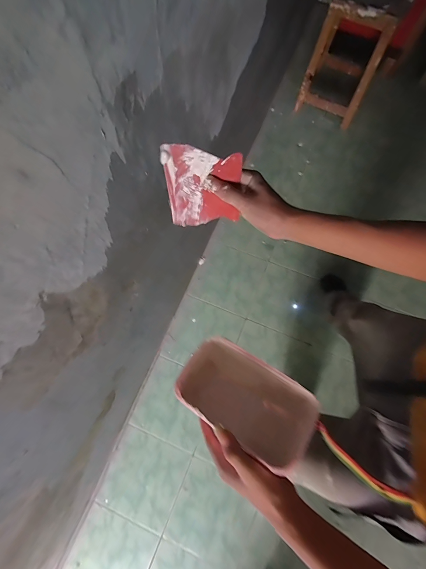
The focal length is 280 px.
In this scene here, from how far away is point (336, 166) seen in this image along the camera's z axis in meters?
1.471

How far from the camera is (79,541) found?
1.036 m

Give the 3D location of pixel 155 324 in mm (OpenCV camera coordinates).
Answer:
(-214, 150, 1035)

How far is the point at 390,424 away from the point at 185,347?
86.4 cm

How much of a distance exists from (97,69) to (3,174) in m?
0.179

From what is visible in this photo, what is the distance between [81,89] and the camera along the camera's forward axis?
1.085 ft

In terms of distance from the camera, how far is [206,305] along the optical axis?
1272mm

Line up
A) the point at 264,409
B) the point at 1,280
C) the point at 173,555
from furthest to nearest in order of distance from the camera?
the point at 173,555, the point at 264,409, the point at 1,280

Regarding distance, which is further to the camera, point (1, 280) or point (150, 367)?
point (150, 367)

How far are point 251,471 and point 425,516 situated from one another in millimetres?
253

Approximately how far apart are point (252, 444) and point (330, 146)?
1.541 meters

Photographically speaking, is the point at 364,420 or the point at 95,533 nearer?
the point at 364,420

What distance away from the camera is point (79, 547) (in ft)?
3.419

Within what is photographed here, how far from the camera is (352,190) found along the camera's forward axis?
1.457m

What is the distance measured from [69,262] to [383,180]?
1.602 m

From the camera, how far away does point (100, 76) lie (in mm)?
349

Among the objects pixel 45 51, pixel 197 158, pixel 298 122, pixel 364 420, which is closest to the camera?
pixel 45 51

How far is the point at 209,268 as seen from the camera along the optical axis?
1316mm

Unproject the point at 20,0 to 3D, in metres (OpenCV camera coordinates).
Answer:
(-0.163, -0.240, 0.235)

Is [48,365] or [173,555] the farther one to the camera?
[173,555]

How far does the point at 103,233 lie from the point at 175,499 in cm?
110.8

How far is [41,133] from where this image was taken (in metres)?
0.302

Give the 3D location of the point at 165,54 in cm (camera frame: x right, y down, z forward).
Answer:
(-7.9, -38.2, 46.1)
